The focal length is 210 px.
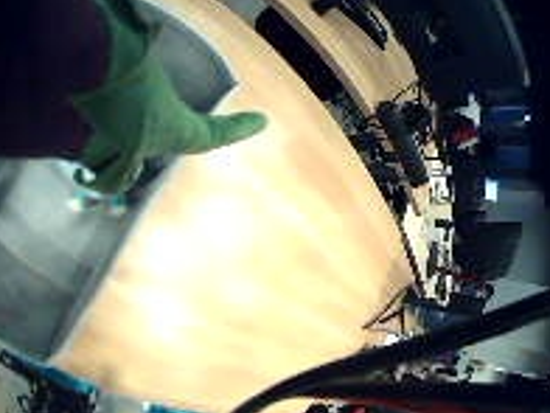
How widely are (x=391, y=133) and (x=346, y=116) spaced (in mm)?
1105

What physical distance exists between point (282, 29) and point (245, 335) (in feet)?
3.330

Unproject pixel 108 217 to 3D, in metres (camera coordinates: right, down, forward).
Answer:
(-0.218, 0.015, 0.221)

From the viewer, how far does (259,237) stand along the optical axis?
0.388 meters

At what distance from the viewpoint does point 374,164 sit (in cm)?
130.2

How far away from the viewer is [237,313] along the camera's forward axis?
1.207 feet

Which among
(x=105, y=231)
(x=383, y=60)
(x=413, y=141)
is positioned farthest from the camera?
(x=383, y=60)

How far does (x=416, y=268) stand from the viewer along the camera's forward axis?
3.561ft

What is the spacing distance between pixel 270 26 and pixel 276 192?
0.745 m

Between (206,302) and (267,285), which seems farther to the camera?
(267,285)

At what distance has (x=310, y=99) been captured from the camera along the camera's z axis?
0.456 metres

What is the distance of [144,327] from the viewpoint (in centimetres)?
26.9

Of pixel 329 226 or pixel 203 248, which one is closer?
pixel 203 248

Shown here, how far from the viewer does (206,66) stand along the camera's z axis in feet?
0.576

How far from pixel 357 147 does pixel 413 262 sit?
69.5cm

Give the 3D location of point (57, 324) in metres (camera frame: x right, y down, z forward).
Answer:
(-0.234, 0.138, 0.131)

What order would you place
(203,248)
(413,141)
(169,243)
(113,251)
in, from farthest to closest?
(413,141), (203,248), (169,243), (113,251)

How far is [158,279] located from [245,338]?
0.221 metres

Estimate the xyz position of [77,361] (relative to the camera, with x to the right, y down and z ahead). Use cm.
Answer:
(-31.4, 26.9, 19.4)

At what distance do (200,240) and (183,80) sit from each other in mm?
237

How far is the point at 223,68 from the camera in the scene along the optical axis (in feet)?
0.561

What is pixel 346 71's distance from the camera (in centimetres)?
44.8

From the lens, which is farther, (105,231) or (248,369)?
(248,369)
